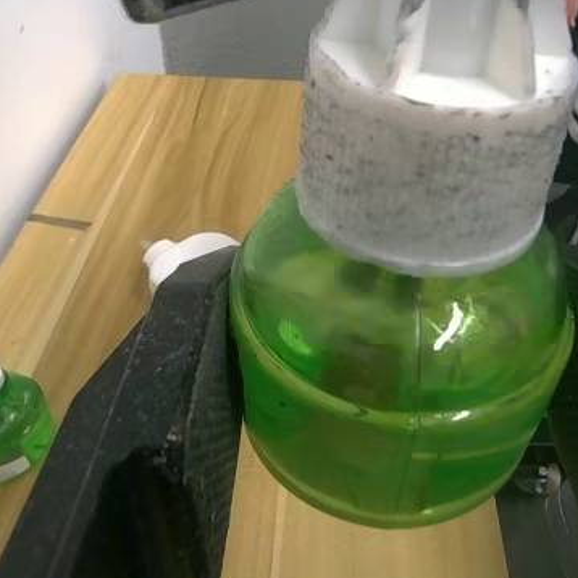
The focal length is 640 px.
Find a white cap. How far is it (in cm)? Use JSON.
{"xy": [443, 78], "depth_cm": 5.6}
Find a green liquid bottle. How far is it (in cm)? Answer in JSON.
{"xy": [401, 391], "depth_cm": 6.5}
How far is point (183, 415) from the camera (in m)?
0.060
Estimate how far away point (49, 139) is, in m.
0.480
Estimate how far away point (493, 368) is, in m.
0.066
